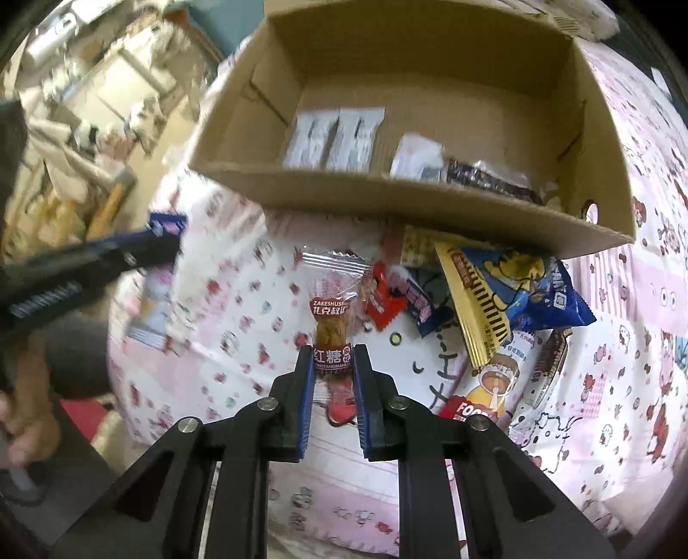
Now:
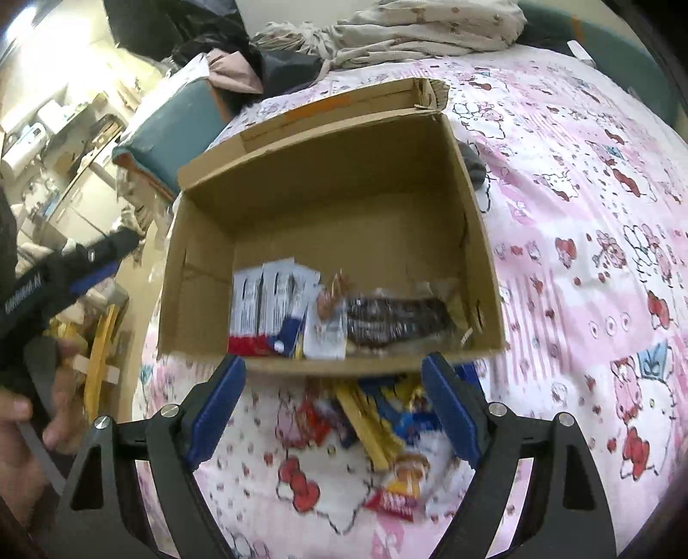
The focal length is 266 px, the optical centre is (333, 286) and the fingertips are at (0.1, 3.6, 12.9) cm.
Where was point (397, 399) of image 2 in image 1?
[505, 277]
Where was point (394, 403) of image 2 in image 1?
[504, 280]
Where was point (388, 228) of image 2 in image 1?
[490, 116]
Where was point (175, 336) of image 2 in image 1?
[217, 149]
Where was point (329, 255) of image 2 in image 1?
[422, 119]
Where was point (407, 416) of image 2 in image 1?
[522, 294]
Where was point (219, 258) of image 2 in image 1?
[285, 96]
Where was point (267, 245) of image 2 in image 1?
[347, 95]
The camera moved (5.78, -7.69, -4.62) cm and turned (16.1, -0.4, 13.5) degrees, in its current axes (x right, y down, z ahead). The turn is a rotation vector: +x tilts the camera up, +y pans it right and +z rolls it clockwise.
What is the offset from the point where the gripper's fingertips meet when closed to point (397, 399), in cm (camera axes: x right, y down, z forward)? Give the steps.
Match in image 1: (505, 277)
Lens distortion: too large to triangulate
Estimated depth ≈ 18.0 cm
Right of the camera ≈ 4.7 cm
Down from the camera ≈ 8.4 cm
Offset = (right, down, depth) - fingertips = (4.7, 8.4, 18.0) - (0.1, 3.6, 12.9) = (4.6, 4.8, 5.1) cm
Between the fingers? no
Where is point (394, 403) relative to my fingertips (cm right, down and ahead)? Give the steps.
Match in image 1: (504, 280)
Lens distortion: too large to triangulate
Estimated depth ≈ 17.8 cm
Right of the camera ≈ 4.5 cm
Down from the camera ≈ 8.6 cm
Offset = (right, down, depth) - fingertips = (4.5, 8.6, 17.8) - (0.1, 3.6, 12.9) = (4.4, 5.0, 4.9) cm
Between the fingers? no
